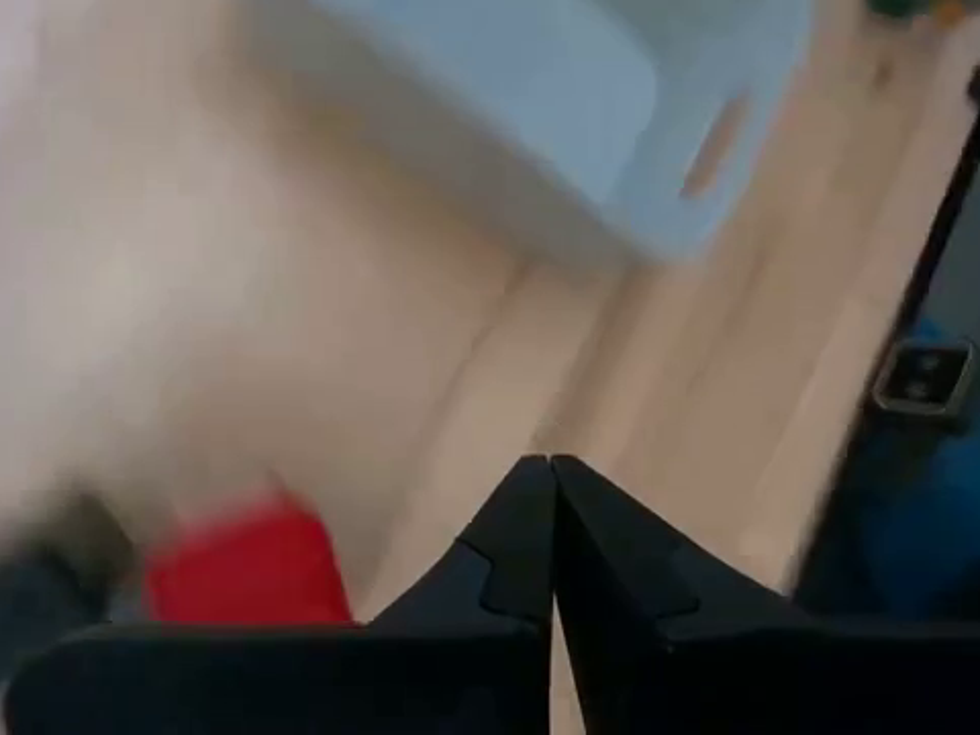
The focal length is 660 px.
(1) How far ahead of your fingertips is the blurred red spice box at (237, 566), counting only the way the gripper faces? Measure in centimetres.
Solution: 4.8 centimetres
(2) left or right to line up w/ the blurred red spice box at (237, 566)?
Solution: left
